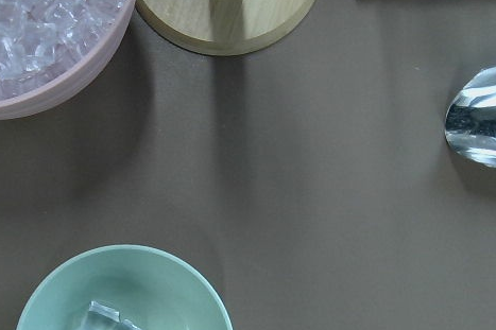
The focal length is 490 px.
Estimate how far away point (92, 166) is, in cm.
36.7
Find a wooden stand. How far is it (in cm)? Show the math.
Location: (227, 11)
Endpoints: (146, 20), (301, 20)
Apparent span = 301 - 146 = 155 px
Real span: about 11.6 cm
Depth = focal length * real span / apparent span = 490 * 11.6 / 155 = 36.7 cm
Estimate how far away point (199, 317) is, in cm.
33.0
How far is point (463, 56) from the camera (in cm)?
36.8
